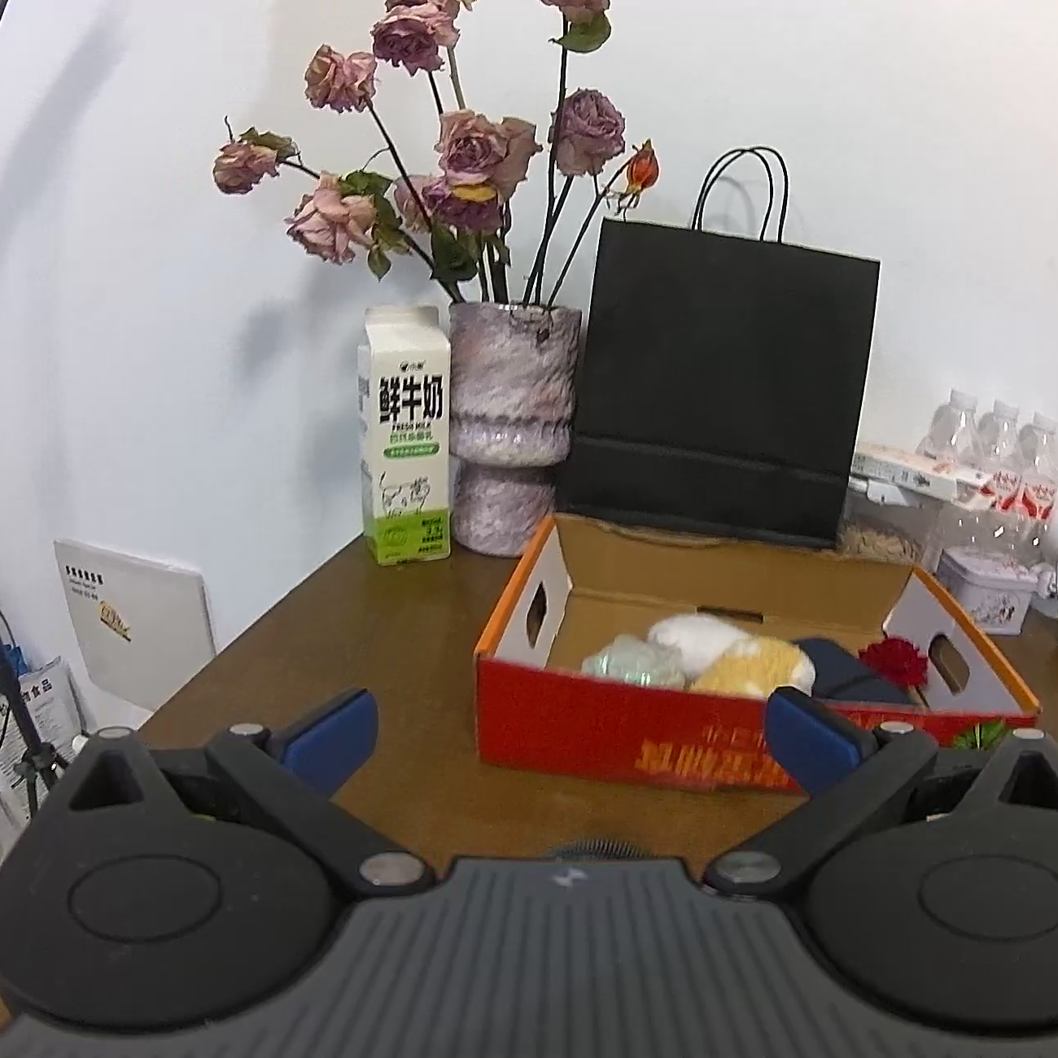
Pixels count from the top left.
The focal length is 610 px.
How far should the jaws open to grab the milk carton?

8.0 centimeters

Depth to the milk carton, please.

50.0 centimeters

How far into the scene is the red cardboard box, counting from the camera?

52.7 centimeters

